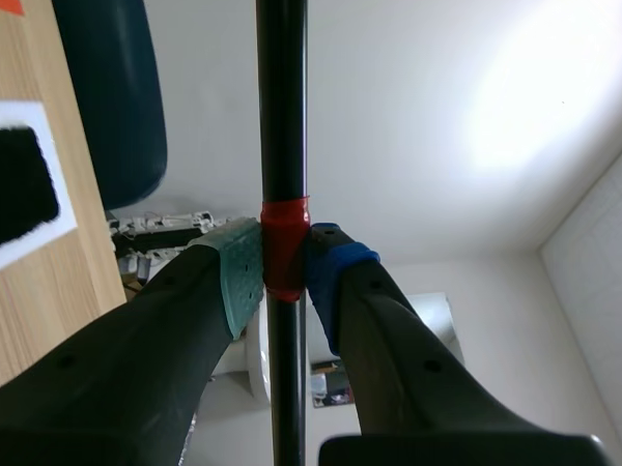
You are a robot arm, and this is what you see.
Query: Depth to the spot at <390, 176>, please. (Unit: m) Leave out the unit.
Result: 1.89
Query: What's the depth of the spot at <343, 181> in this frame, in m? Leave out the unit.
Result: 1.90
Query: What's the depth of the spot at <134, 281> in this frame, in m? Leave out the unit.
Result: 2.07
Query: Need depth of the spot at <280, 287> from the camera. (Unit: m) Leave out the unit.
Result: 0.12
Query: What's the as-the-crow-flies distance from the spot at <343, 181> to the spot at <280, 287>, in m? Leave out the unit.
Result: 1.81
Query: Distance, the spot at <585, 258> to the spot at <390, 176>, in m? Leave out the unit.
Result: 1.26
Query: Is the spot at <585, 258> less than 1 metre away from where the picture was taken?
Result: no
